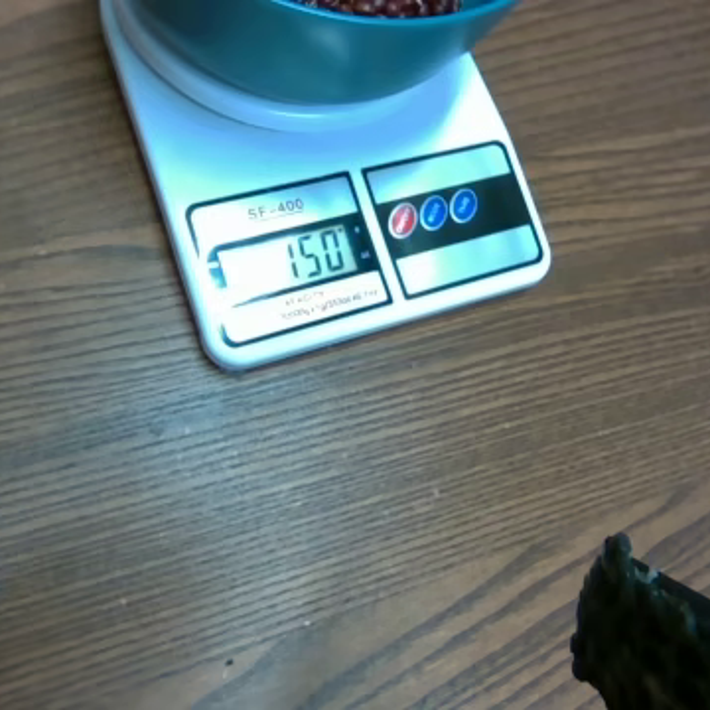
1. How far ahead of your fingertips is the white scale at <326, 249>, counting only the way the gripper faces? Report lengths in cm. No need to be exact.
It's 17 centimetres.
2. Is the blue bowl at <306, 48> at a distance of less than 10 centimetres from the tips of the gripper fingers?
no
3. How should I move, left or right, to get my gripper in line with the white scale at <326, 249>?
Right, judging by the image.
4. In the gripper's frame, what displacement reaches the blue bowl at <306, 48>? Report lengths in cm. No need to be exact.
It's 1 centimetre to the right, 7 centimetres up and 14 centimetres forward in the gripper's frame.
